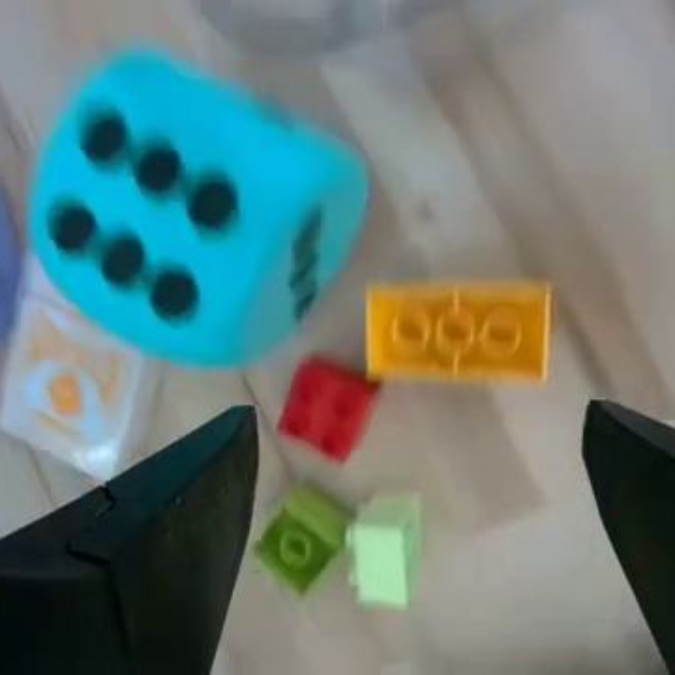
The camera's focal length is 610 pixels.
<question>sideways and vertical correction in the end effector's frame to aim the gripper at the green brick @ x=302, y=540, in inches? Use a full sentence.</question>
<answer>To line the gripper up with the green brick @ x=302, y=540 in its own frame, it should move 1.6in to the left and 4.3in down.</answer>
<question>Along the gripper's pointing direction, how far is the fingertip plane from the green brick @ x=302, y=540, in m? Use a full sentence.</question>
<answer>Ignoring sideways offset, the green brick @ x=302, y=540 is ahead of the fingertips along the gripper's axis by 0.108m.</answer>
